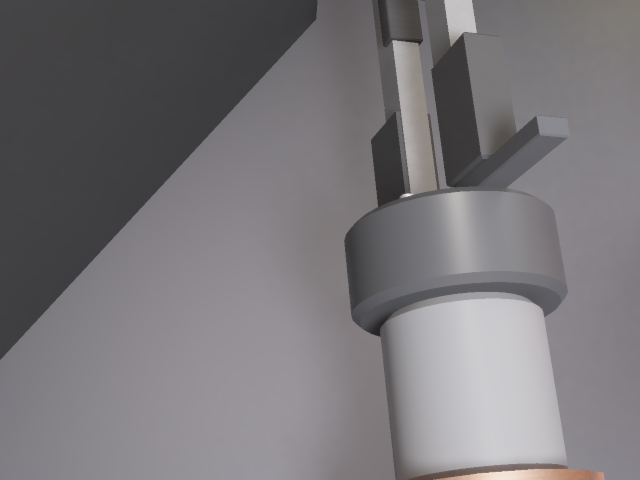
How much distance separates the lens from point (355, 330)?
390 mm

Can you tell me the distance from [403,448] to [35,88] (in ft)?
0.477

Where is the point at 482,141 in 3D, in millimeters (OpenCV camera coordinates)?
(47, -28, 307)

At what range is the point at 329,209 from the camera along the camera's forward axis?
415 mm

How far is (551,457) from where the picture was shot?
0.295 m

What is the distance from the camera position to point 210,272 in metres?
0.399

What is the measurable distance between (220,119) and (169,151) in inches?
1.34

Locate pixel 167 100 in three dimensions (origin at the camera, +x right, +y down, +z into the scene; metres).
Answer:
(-0.054, -0.049, 0.378)

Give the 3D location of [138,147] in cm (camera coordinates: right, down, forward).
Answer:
(-6.4, -3.3, 37.8)

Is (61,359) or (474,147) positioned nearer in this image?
(474,147)

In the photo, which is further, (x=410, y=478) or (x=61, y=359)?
(x=61, y=359)

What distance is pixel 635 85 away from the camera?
45.4 centimetres

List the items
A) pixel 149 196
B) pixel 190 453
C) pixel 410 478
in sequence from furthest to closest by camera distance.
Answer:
pixel 149 196 > pixel 190 453 > pixel 410 478

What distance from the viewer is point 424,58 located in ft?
1.494

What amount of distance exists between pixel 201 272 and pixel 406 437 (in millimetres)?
126

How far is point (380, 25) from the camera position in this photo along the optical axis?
1.260 feet

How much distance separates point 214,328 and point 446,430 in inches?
4.76

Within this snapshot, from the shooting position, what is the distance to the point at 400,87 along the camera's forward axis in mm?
367

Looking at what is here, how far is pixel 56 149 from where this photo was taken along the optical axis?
1.081ft

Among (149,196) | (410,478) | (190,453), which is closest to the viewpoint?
(410,478)

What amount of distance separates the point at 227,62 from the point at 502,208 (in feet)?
0.470

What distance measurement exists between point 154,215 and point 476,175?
147mm
